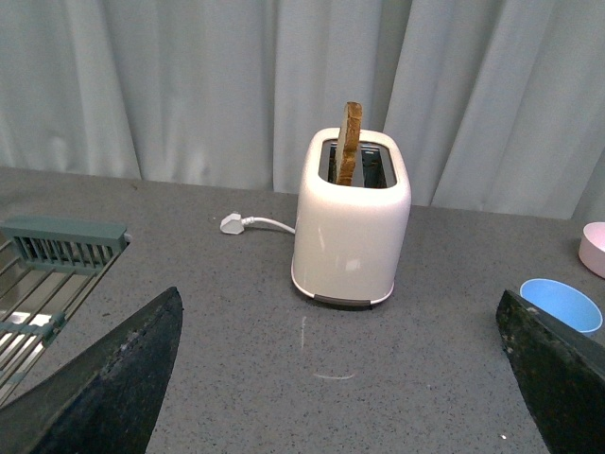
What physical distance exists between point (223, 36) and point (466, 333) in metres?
0.57

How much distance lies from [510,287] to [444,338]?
0.541 ft

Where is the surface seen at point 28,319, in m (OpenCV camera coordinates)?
(-0.356, 0.113, 0.487)

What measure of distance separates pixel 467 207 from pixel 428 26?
1.094ft

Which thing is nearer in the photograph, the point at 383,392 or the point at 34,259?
the point at 383,392

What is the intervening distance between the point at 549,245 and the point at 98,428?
2.452 ft

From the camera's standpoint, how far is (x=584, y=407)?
0.07m

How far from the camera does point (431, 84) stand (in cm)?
61.3

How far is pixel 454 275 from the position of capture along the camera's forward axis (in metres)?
0.56

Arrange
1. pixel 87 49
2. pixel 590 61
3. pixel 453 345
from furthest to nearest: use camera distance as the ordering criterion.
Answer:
pixel 87 49 > pixel 590 61 > pixel 453 345

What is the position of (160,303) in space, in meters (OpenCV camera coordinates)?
(-0.034, 0.017, 0.089)

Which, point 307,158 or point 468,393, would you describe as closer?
point 468,393

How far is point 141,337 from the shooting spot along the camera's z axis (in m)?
0.08

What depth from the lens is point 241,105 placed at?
2.205ft

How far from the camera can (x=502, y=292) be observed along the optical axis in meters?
0.54

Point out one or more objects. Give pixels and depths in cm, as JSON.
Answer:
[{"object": "dish rack", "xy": [48, 274], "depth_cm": 58.1}]

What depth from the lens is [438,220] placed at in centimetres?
69.7

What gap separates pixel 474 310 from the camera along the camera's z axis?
50.5 centimetres
